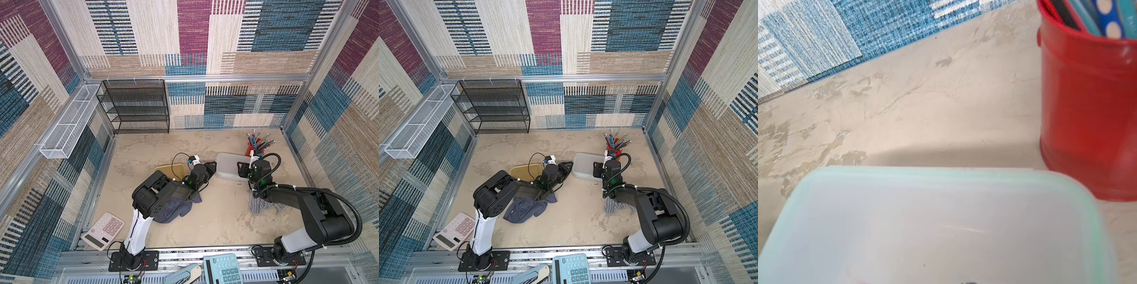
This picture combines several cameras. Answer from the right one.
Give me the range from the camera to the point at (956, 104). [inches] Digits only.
10.9

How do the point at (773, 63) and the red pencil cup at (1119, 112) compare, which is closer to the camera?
red pencil cup at (1119, 112)

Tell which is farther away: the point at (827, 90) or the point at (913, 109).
point at (827, 90)

